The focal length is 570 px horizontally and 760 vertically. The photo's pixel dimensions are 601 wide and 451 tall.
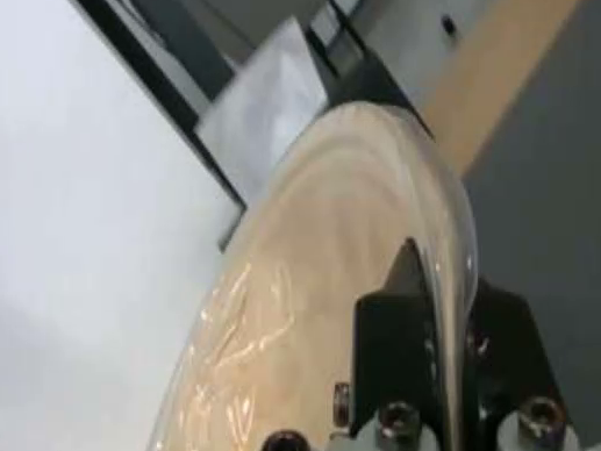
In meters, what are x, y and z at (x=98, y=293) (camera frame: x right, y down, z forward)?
(-0.210, 0.055, 0.628)

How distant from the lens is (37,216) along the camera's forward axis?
0.619 meters

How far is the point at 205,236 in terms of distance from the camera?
0.650 meters

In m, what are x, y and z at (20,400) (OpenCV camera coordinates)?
(-0.284, 0.136, 0.614)

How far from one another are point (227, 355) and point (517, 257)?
172 mm

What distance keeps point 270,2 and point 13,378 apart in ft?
4.500

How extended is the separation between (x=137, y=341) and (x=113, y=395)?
0.165 feet

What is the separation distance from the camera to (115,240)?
2.075 ft

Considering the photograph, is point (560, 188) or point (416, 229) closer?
point (416, 229)

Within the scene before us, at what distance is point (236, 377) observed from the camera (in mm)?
195

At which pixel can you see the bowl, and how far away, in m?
(323, 295), 0.187 m

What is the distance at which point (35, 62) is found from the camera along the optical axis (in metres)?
0.620

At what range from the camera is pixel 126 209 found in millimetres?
635

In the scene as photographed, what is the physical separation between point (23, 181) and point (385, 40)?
8.074 ft

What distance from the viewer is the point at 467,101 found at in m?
0.529

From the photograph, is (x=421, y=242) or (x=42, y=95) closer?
(x=421, y=242)

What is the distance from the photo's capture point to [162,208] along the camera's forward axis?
0.642 m

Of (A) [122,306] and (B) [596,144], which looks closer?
(B) [596,144]
